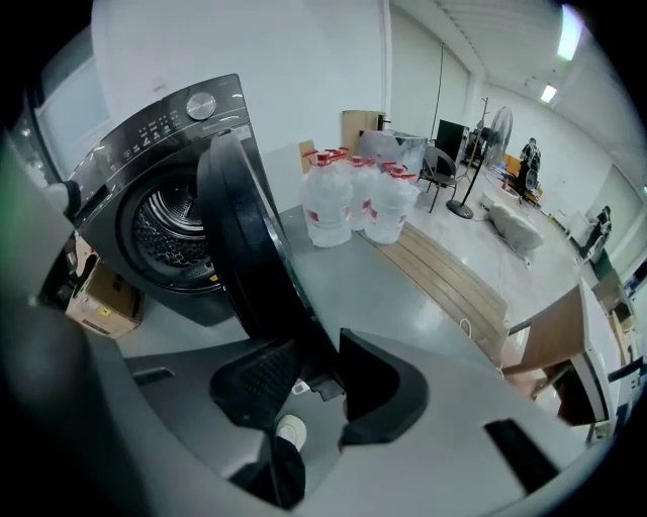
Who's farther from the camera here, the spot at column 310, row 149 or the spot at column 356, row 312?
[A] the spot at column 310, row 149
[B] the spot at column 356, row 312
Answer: A
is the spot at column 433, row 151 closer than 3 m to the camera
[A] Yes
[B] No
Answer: A
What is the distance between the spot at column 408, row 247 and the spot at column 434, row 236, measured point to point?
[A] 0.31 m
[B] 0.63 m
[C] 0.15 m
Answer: B
